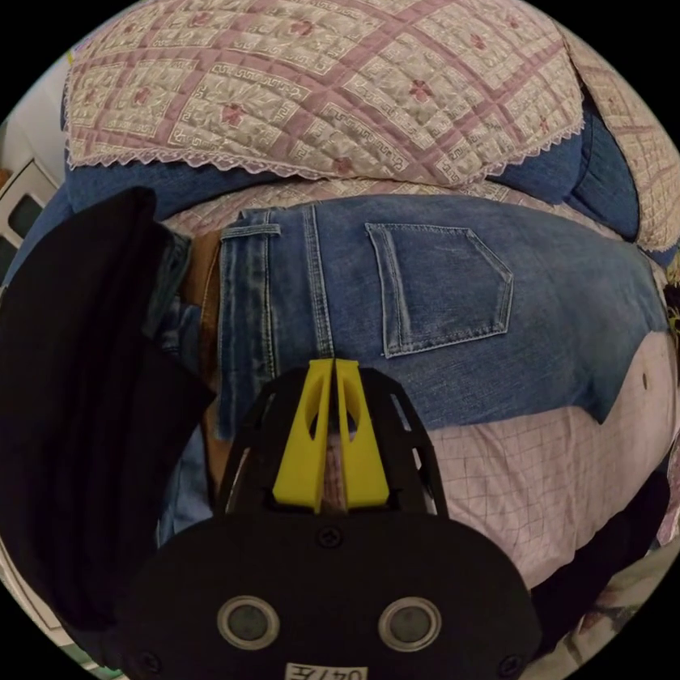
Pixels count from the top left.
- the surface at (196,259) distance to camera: 30.0 cm
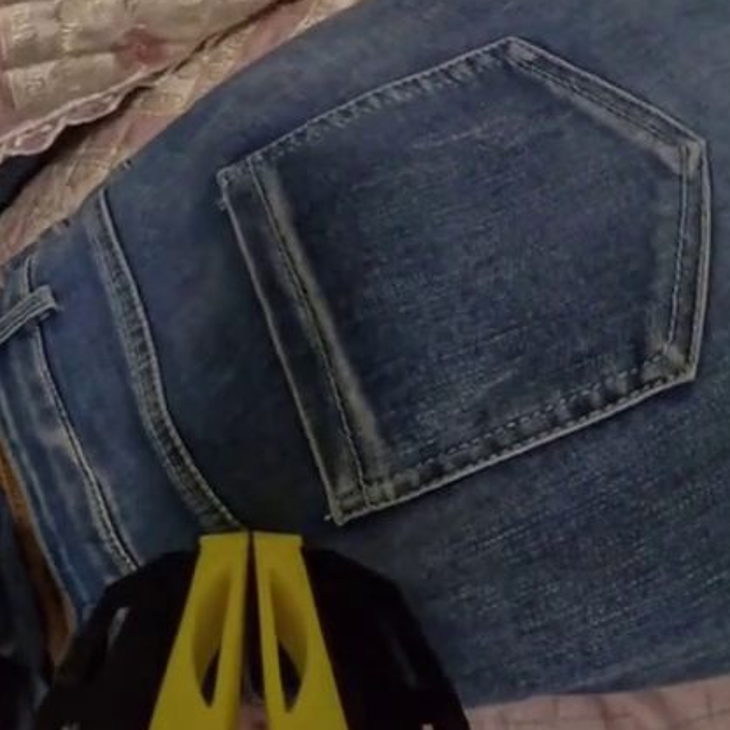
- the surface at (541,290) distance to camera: 21.4 cm
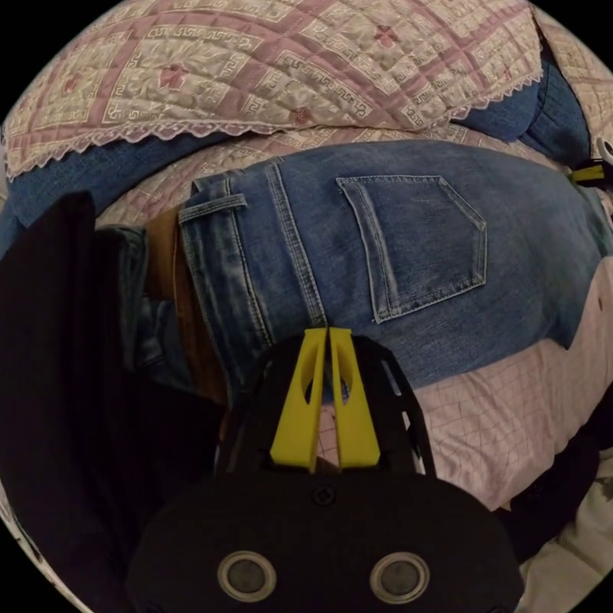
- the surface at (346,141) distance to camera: 33.8 cm
